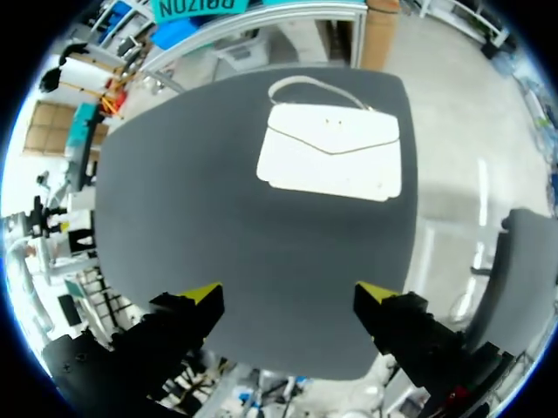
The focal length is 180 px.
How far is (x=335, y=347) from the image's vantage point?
0.975ft

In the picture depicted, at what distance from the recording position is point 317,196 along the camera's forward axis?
0.973 ft

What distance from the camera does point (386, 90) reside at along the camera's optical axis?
25.6 cm

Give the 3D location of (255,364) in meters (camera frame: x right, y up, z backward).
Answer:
(-0.080, -0.363, -0.342)

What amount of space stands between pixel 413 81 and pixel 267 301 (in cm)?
145.8

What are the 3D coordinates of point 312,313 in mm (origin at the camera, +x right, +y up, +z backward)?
(44, -177, -305)

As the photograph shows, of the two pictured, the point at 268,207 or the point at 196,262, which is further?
the point at 196,262

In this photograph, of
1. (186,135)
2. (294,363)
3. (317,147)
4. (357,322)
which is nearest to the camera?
(317,147)

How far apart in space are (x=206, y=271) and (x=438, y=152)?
124.4 centimetres

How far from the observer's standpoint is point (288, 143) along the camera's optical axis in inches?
9.44

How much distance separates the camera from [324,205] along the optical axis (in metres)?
0.29

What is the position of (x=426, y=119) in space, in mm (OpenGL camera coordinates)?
(848, 595, -779)

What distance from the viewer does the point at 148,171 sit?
391 millimetres

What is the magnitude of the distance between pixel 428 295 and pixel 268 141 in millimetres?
1215

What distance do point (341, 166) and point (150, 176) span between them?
0.47 metres

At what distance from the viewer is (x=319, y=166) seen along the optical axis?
232mm

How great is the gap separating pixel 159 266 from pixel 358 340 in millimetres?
505

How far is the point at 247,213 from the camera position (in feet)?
1.07

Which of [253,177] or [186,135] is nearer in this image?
[253,177]

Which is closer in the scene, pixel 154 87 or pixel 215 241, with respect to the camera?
pixel 215 241

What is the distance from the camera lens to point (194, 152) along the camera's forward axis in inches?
13.74

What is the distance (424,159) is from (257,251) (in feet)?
3.38

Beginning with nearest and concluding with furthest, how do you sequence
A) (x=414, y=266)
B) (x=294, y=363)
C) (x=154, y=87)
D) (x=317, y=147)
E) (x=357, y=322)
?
(x=317, y=147) → (x=357, y=322) → (x=294, y=363) → (x=414, y=266) → (x=154, y=87)
